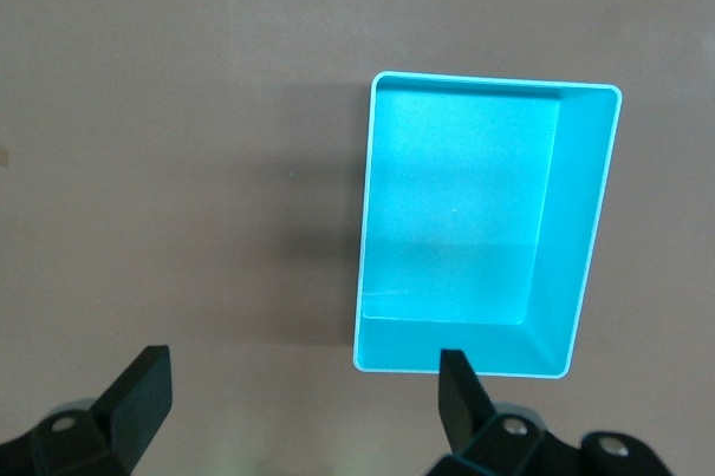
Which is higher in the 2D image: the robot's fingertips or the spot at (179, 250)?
The spot at (179, 250).
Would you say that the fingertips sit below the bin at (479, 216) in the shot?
Yes.
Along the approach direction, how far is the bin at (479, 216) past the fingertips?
About 400 millimeters.
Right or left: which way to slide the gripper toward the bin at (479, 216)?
Right.
